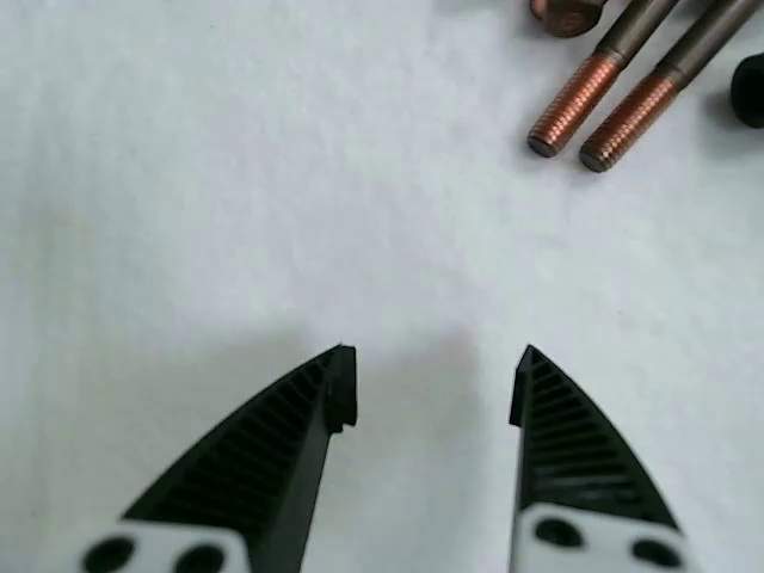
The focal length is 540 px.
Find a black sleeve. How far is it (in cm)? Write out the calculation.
Position in the image: (750, 90)
Endpoints: (746, 57), (746, 124)
Span in pixels = 124 − 57 = 67 px
Real span ≈ 1.6 cm
Distance = focal length × real span ÷ span in pixels = 540 × 1.6 ÷ 67 = 12.9 cm
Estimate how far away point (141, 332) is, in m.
0.151
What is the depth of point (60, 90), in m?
0.164
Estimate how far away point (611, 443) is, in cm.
8.9
